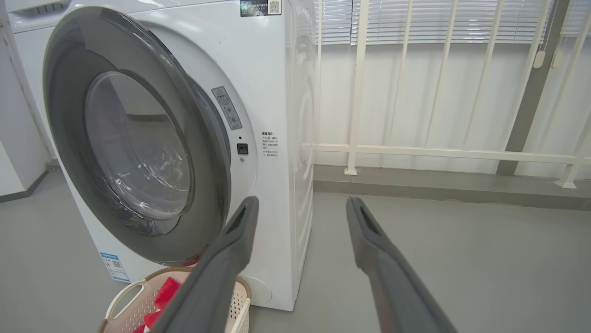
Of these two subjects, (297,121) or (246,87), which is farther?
(297,121)

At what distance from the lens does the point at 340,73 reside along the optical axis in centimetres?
112.7

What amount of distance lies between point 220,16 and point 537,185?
1587 mm

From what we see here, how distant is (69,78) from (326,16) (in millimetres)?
993

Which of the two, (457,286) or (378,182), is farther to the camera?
(378,182)

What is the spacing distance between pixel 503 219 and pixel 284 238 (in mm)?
1022

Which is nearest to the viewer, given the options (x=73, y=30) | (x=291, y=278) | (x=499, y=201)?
(x=73, y=30)

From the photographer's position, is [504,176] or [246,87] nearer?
[246,87]

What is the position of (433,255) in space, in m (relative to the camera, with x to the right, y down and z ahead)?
(0.486, 0.313, 0.770)

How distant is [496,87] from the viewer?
1.052m

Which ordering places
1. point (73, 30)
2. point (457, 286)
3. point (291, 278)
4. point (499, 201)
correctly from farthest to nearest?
1. point (499, 201)
2. point (457, 286)
3. point (291, 278)
4. point (73, 30)

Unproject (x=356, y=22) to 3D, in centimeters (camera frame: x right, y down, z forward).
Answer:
(28.9, -64.8, 101.6)

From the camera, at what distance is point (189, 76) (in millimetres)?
413

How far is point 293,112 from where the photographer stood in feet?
1.419

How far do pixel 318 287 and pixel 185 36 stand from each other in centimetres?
69.1

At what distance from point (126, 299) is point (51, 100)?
45.3 centimetres

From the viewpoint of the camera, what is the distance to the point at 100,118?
0.480 meters

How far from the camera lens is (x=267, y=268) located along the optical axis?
20.55 inches

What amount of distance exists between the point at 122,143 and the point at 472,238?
117.9 cm

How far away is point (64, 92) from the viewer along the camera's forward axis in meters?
0.426

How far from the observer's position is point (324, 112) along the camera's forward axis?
47.52 inches

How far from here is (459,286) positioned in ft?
2.112

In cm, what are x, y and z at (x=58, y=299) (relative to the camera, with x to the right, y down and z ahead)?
(-70.4, 40.2, 63.6)
